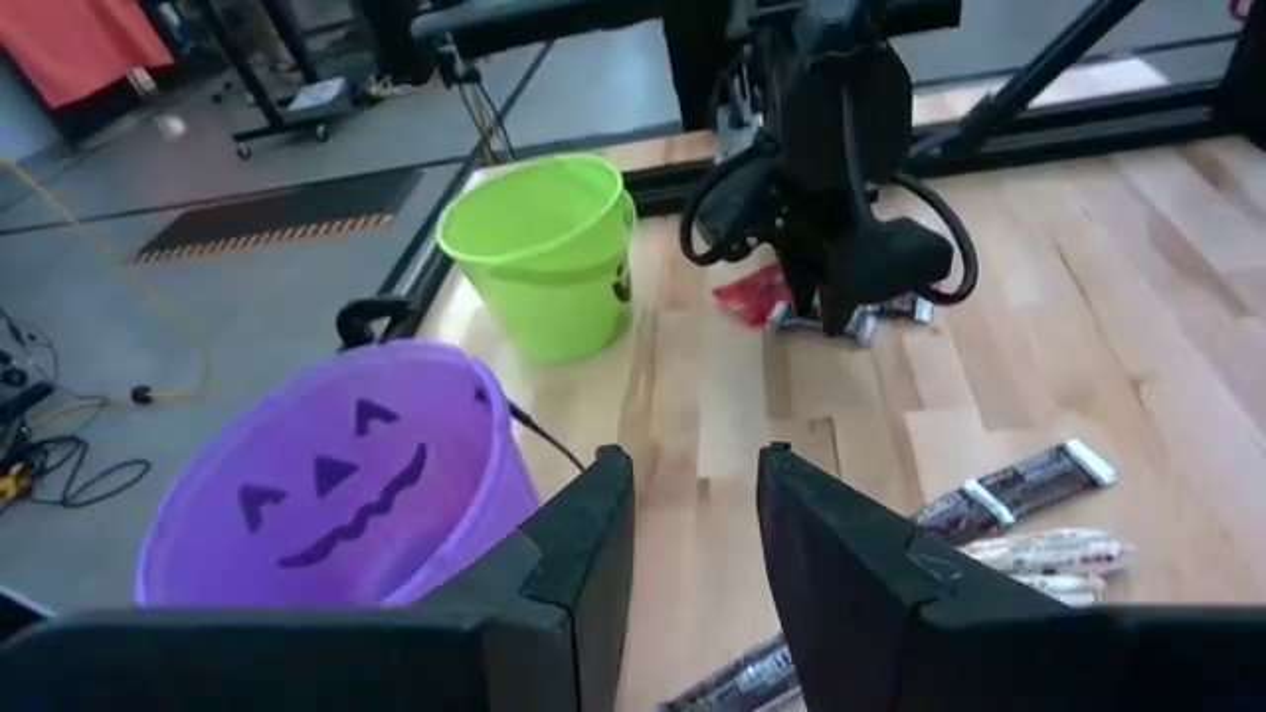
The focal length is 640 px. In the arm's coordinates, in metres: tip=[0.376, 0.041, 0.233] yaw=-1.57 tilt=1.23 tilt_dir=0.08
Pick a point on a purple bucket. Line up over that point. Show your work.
Purple bucket: pixel (359, 487)
Where the gripper would land: below the image
Error right in the image ≈ -0.229 m
Error up in the image ≈ 0.179 m
Image right, in the arm's axes = (cos(yaw), sin(yaw)) = (cos(-1.57), sin(-1.57)) = (0.001, -1.000)
Image up, in the arm's axes = (-sin(yaw), cos(yaw)) = (1.000, 0.001)
Move = error right × image right + error up × image up = -0.229 × (0.001, -1.000) + 0.179 × (1.000, 0.001) = (0.179, 0.229) m
New position = tip + move = (0.376, 0.041) + (0.179, 0.229) = (0.555, 0.270) m
Length of the move = √(0.179² + 0.229²) = 0.291 m
Lined up to begin with (within 0.02 m)? 0.291 ≥ 0.02, so no
